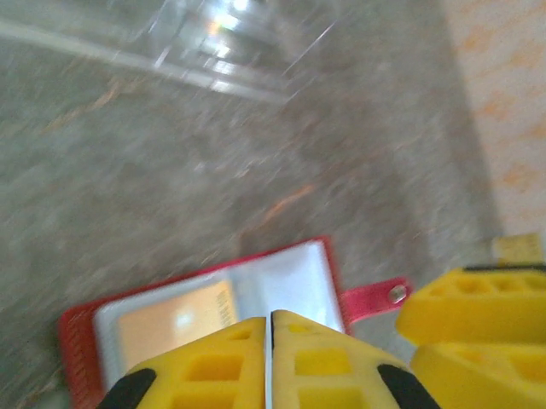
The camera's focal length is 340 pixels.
23 centimeters — is the point at (x=173, y=112) closer than that to the camera?
[A] No
[B] Yes
[B]
Let me know the depth of the point at (x=367, y=334).
[A] 24.2 centimeters
[B] 47.0 centimeters
[C] 12.5 centimeters
[D] 91.2 centimeters
[A]
Report the depth value at the point at (x=340, y=31).
[A] 12.2 centimeters
[B] 32.0 centimeters
[C] 19.8 centimeters
[B]
Would you say the point at (x=455, y=227) or the point at (x=118, y=267) is farther from the camera?
[A] the point at (x=118, y=267)
[B] the point at (x=455, y=227)
[B]
Check whether the distance from the camera to the point at (x=311, y=256) exceeds 10 centimeters.
[A] No
[B] Yes
[B]
How far is the point at (x=311, y=256) to the point at (x=340, y=31)?
[A] 241.1 centimeters
[B] 110.6 centimeters
[C] 23.3 centimeters
[D] 50.8 centimeters
[C]
I'm checking: the point at (x=275, y=88) further than 10 centimeters from the camera?
[A] No
[B] Yes
[B]
distance the point at (x=367, y=334) and the point at (x=173, y=112)
[A] 19.8 centimeters
[B] 10.9 centimeters
[A]
